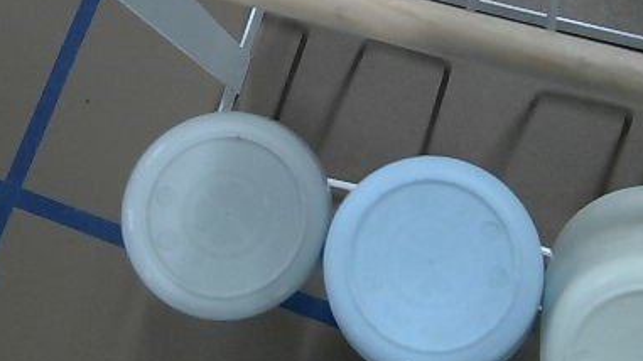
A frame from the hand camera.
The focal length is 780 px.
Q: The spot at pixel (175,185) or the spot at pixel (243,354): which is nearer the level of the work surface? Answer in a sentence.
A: Of the spot at pixel (175,185) and the spot at pixel (243,354), the spot at pixel (243,354) is lower.
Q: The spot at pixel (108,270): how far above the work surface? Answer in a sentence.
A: Relative to the work surface, the height of the spot at pixel (108,270) is 0.0 inches.
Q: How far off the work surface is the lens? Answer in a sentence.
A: The camera is 14.5 inches above the work surface.
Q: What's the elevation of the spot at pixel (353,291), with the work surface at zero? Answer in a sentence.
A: Relative to the work surface, the height of the spot at pixel (353,291) is 6.3 inches.
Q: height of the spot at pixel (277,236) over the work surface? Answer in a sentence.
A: Measured up from the work surface, the spot at pixel (277,236) is at 6.1 inches.
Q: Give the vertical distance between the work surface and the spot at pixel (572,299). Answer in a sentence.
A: Relative to the work surface, the height of the spot at pixel (572,299) is 6.2 inches.
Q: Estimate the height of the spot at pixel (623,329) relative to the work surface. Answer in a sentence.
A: The spot at pixel (623,329) is 6.3 inches above the work surface.
